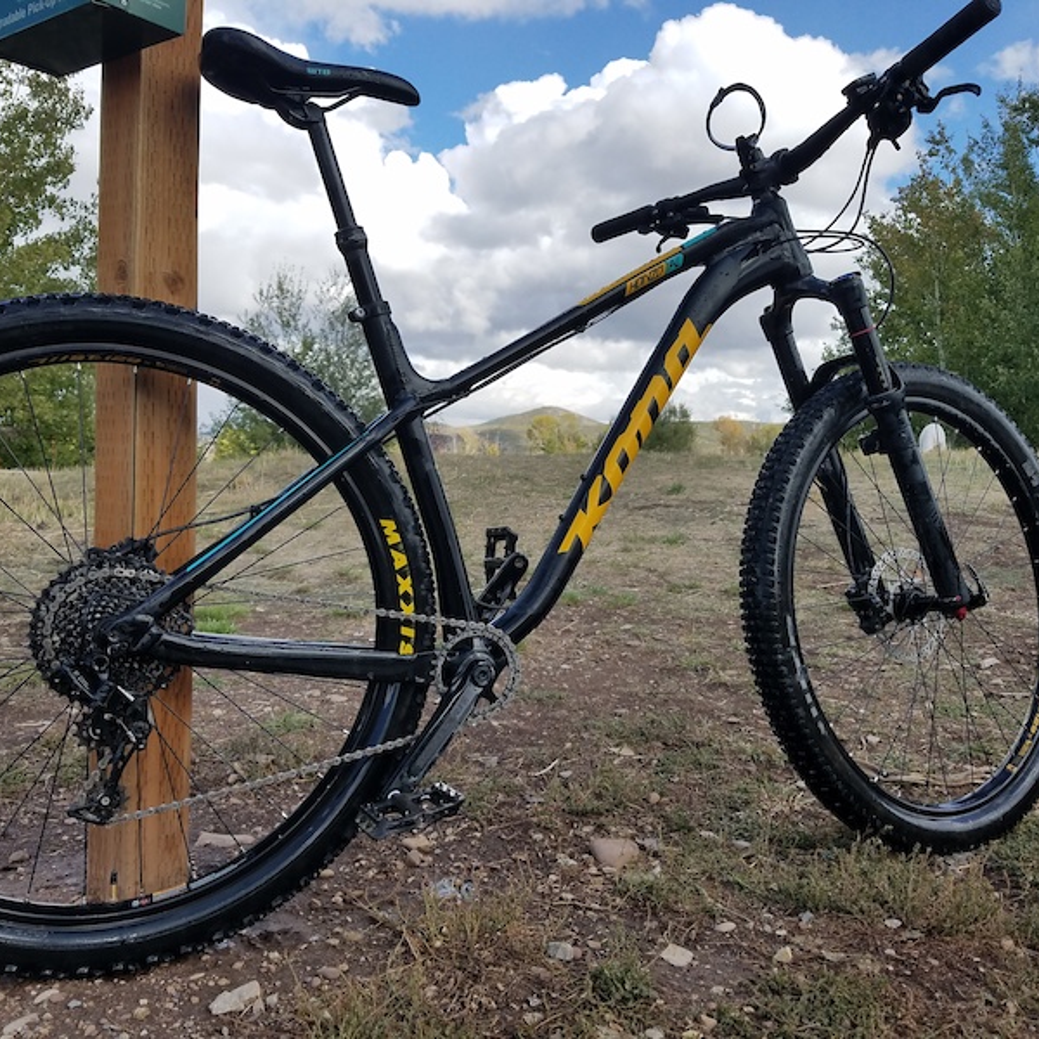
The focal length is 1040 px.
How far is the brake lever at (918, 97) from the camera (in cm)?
134.6
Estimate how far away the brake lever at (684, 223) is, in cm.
174.0
